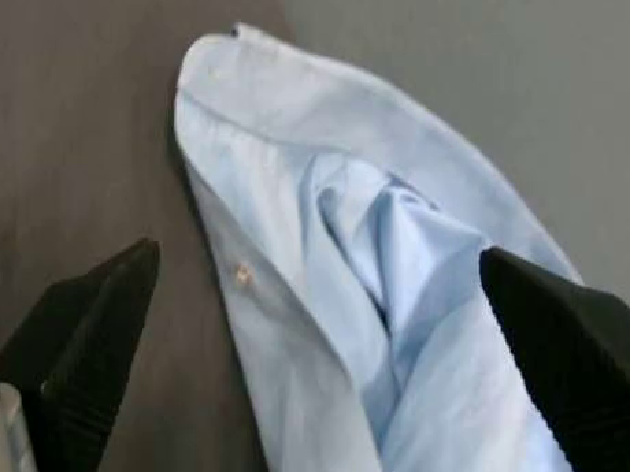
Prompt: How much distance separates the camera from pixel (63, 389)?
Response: 0.076 m

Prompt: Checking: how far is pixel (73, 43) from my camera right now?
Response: 0.172 m

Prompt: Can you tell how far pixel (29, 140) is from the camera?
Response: 0.151 m

